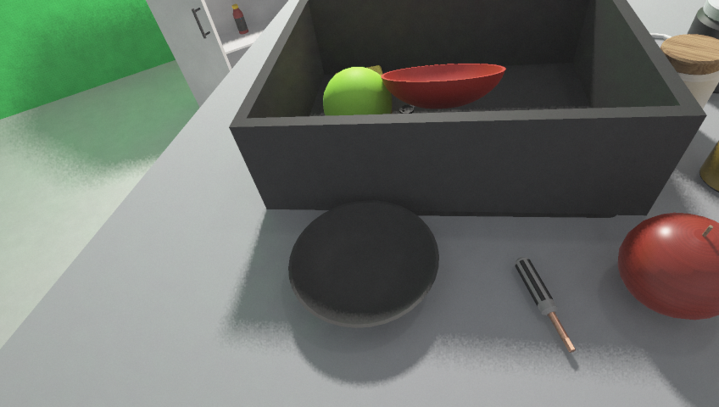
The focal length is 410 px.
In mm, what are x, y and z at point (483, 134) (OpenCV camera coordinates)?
(108, -60, 354)

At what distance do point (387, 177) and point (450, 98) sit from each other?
99mm

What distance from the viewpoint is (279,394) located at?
1.091 feet

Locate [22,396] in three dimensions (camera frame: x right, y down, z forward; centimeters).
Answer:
(-30.0, 17.2, 36.1)

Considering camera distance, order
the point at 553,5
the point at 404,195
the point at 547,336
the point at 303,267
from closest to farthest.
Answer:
the point at 547,336 → the point at 303,267 → the point at 404,195 → the point at 553,5

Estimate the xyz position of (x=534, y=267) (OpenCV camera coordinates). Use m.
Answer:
(0.164, 0.060, 0.379)

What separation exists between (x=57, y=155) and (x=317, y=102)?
2141mm

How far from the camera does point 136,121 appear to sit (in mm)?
2236

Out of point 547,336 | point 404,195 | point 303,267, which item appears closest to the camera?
point 547,336

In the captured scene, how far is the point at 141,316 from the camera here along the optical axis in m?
0.400

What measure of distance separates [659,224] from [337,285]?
0.889 ft

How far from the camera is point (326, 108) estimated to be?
1.499 ft

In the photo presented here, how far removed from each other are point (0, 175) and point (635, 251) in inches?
106.28

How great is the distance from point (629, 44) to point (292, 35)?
1.238 feet

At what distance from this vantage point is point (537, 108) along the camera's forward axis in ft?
1.736

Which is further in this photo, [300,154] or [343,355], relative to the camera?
[300,154]

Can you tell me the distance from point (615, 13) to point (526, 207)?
0.241 metres

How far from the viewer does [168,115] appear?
223.2cm

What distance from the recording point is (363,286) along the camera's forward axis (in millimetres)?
385

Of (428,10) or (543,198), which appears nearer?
(543,198)

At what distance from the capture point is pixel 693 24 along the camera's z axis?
49.2 cm

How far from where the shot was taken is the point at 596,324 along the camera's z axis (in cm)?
33.6
